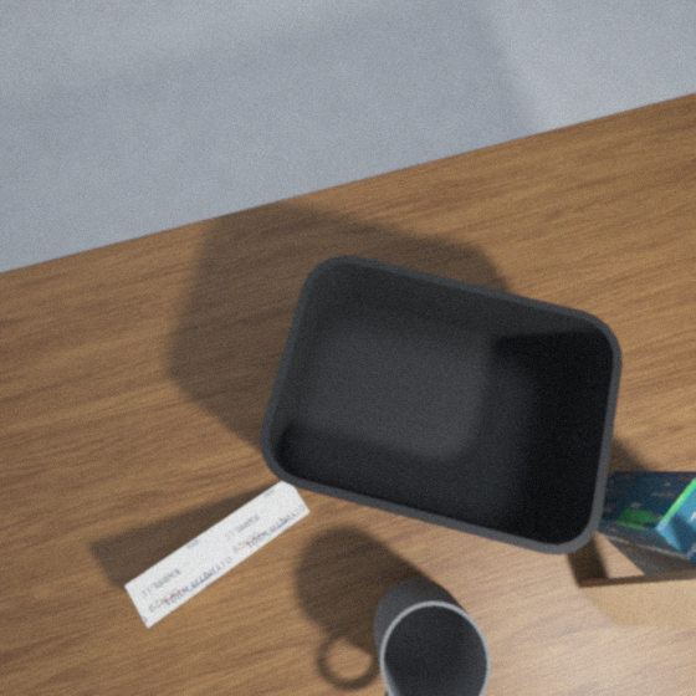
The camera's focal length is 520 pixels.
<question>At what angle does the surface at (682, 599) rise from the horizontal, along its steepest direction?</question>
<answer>71 degrees.</answer>
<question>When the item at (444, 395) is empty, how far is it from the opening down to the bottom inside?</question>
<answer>11.1cm.</answer>
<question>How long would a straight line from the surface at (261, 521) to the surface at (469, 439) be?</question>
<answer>22.8cm.</answer>
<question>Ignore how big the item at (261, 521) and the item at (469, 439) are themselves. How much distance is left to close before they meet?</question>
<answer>0.4cm.</answer>
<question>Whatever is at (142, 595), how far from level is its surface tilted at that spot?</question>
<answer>18 degrees.</answer>
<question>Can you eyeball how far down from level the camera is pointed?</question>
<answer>77 degrees.</answer>
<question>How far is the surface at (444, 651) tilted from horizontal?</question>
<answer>0 degrees.</answer>
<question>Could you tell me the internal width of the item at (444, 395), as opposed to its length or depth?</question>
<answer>19.4cm.</answer>
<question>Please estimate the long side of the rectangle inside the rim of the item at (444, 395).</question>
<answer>27.2cm.</answer>
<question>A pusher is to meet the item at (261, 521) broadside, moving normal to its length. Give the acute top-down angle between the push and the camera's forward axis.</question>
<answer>34 degrees.</answer>
